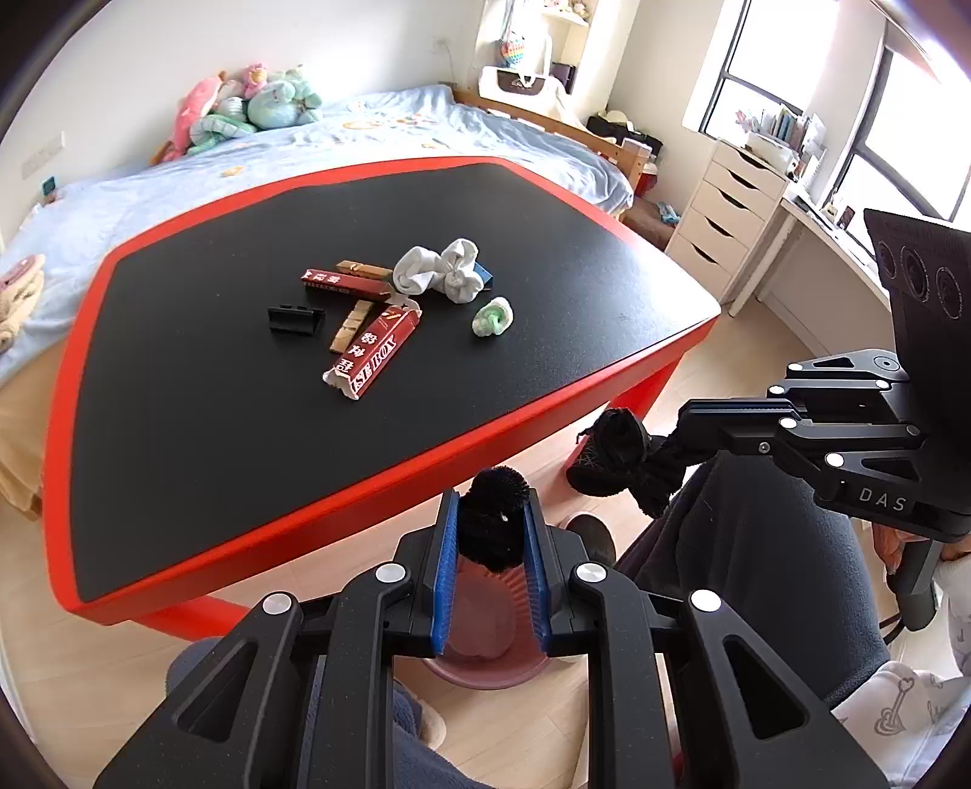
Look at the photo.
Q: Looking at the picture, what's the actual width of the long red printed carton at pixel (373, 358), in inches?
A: Around 1 in.
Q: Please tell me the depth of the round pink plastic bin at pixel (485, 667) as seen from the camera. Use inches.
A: Around 18 in.
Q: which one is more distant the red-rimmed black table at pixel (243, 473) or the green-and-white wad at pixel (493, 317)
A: The green-and-white wad.
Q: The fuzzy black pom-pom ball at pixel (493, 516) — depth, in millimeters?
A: Around 112 mm.
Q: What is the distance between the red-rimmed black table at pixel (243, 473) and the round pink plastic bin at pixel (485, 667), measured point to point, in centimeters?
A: Around 46 cm.
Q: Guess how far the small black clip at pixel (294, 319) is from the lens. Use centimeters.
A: Around 24 cm.
